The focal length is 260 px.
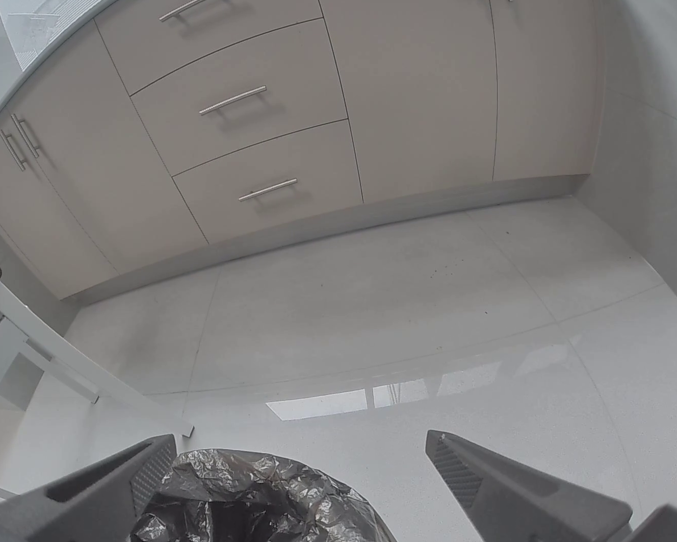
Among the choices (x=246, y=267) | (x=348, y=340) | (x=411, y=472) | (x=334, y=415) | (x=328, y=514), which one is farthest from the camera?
(x=246, y=267)

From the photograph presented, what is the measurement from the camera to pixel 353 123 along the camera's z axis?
0.570 m

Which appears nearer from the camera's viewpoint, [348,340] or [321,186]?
[348,340]

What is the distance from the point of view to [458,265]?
0.640 metres

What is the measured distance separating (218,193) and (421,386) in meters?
0.633

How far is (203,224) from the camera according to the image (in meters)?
0.670

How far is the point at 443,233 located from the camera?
745 millimetres

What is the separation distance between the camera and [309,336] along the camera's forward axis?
550 millimetres

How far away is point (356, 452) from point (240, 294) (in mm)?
504

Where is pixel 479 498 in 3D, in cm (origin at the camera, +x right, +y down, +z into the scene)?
(4.4, 6.3, 5.6)

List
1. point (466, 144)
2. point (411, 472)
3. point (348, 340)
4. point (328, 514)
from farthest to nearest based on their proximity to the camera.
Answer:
point (466, 144), point (348, 340), point (411, 472), point (328, 514)

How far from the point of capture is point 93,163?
0.485 m

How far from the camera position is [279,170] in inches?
24.22

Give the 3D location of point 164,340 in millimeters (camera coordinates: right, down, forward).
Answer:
(-472, 183, 605)

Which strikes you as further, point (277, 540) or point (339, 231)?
point (339, 231)

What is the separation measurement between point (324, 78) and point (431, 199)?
0.450 metres

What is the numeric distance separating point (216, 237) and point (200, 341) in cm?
29.8

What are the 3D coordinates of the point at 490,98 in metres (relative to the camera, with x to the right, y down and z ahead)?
(0.378, -0.422, 0.552)

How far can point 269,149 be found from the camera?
579mm

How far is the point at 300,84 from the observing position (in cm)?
50.1

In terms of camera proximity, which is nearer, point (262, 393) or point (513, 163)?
point (262, 393)

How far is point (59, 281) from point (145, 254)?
460 millimetres

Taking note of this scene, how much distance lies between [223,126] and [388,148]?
38.5 centimetres
